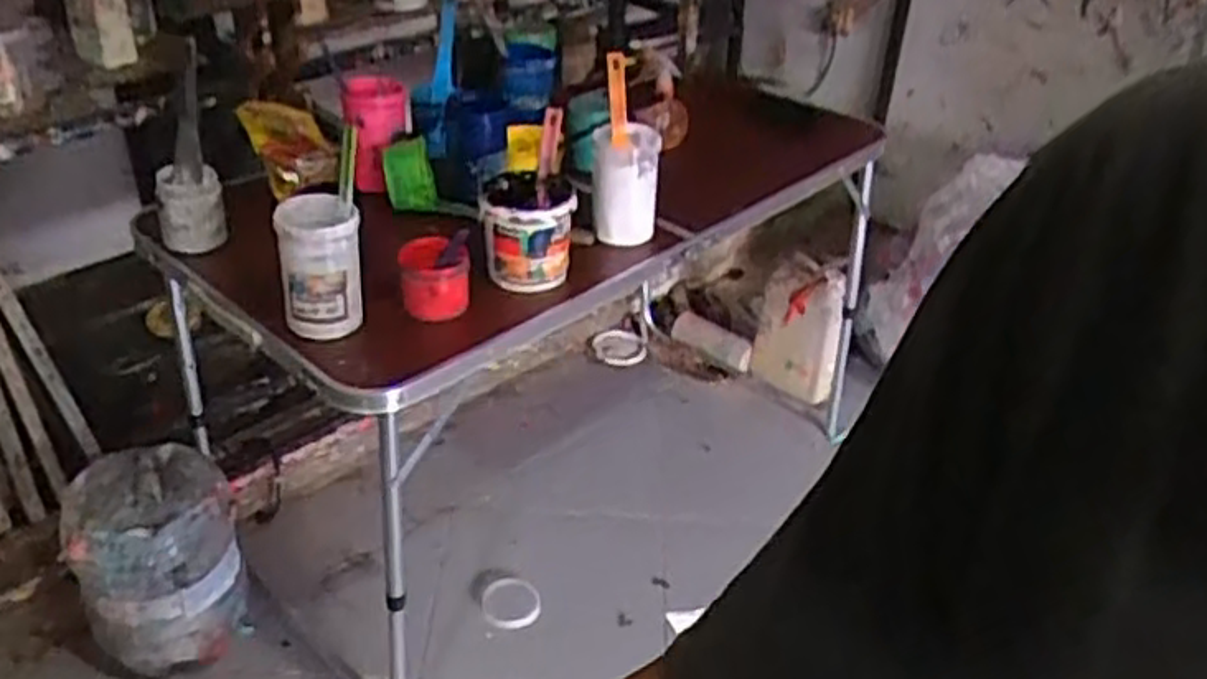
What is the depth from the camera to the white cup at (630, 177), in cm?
148.2
